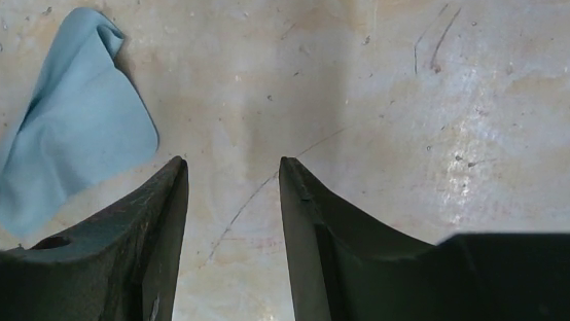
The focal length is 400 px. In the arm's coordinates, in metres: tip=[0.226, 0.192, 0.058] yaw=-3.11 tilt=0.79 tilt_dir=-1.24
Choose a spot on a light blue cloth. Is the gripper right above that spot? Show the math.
Light blue cloth: pixel (84, 131)
Going straight down, the gripper lands at: (266, 139)
Gap right in the picture ≈ -0.102 m
Gap up in the picture ≈ -0.002 m
Picture right, in the arm's axes = (cos(yaw), sin(yaw)) = (cos(-3.11), sin(-3.11)) = (-1.000, -0.032)
Picture up, in the arm's axes = (-sin(yaw), cos(yaw)) = (0.032, -1.000)
Move = gap right * picture right + gap up * picture up = -0.102 * (-1.000, -0.032) + (-0.002) * (0.032, -1.000) = (0.102, 0.005) m
New position = tip + move = (0.226, 0.192) + (0.102, 0.005) = (0.328, 0.197) m
Distance to move = sqrt(0.102^2 + 0.005^2) = 0.102 m
Lined up (within 0.02 m)? 0.102 >= 0.02, so no
